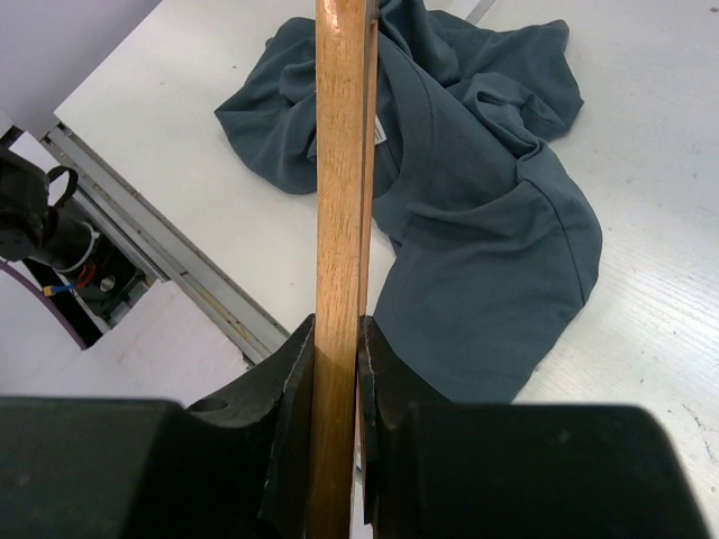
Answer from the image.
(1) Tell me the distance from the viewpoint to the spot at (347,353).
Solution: 4.3 in.
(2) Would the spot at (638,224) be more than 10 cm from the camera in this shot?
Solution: Yes.
